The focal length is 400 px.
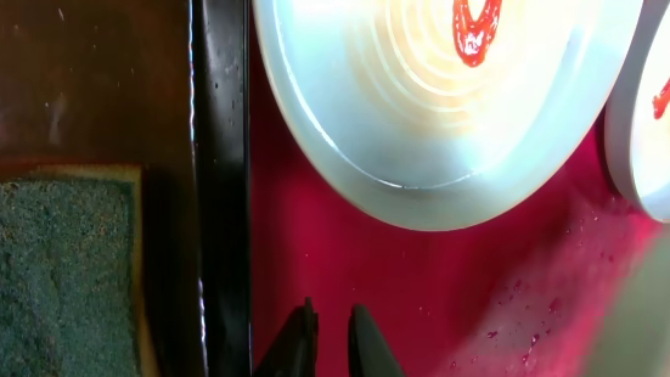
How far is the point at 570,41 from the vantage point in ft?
0.61

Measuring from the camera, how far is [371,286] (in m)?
0.18

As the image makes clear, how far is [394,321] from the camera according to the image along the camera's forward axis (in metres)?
0.19

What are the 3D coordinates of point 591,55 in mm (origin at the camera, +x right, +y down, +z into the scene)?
(124, -65, 189)

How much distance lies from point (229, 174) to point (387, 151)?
0.216 feet

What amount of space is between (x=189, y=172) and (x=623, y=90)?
22.5cm

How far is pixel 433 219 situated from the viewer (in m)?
0.16

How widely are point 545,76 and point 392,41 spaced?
0.09m

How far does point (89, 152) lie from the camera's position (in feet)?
0.39

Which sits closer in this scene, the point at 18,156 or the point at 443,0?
the point at 18,156

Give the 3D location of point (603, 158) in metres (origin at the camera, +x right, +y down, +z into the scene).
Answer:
(0.165, -0.018, 0.240)

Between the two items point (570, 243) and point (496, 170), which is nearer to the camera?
point (496, 170)

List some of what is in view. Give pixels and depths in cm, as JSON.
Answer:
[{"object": "green sponge", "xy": [41, 275], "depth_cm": 9.8}]

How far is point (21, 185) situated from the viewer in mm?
92

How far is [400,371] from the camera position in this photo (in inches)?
2.53

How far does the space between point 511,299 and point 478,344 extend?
32mm

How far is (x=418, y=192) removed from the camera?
169mm

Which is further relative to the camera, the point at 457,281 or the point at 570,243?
the point at 570,243
